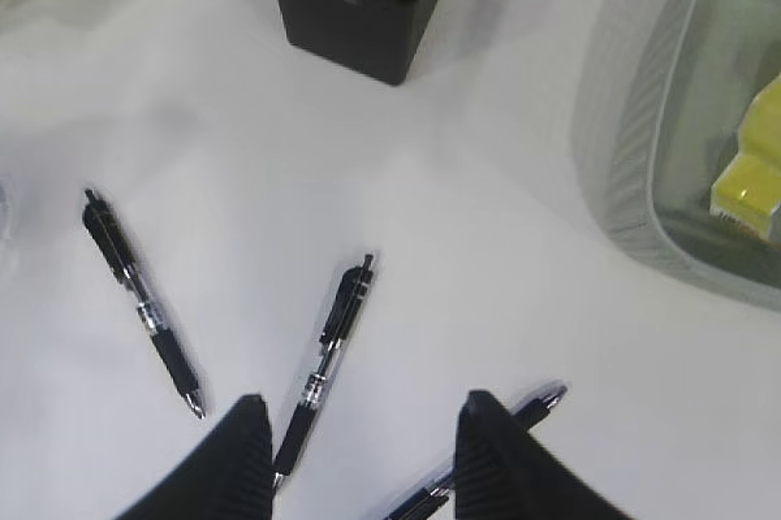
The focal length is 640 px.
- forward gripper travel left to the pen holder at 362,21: 24 cm
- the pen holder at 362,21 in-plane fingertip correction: 1 cm right, 6 cm up
